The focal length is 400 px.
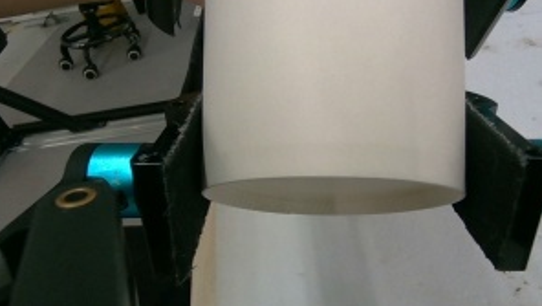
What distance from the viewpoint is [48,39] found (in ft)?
8.425

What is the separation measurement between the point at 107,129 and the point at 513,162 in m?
1.713

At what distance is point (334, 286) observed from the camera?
0.657ft

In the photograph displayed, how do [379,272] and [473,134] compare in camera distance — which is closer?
[473,134]

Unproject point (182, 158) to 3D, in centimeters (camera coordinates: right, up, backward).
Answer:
(-1.8, -0.1, -8.3)

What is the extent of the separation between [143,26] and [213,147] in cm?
261.6

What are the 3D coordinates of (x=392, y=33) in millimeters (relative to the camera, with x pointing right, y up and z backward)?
(23, 22, -73)

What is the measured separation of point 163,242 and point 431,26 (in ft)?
0.222

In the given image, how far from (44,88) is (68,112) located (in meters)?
0.348

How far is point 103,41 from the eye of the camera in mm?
2157

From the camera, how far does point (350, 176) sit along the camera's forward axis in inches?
2.83

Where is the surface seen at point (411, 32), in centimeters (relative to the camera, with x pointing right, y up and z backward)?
(2.7, 2.3, -7.4)

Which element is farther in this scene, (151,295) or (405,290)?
(151,295)

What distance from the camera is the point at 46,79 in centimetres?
211.4

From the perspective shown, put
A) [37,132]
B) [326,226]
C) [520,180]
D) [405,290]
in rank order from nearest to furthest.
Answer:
[520,180]
[405,290]
[326,226]
[37,132]

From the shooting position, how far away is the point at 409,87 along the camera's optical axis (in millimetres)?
74

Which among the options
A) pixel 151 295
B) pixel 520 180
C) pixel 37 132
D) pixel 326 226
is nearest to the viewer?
pixel 520 180

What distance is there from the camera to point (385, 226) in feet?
0.725

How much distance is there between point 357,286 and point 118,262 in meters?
0.161

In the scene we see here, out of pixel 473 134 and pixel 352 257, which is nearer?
pixel 473 134

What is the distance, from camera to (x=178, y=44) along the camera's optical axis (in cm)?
217.5

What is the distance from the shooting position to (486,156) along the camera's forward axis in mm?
82
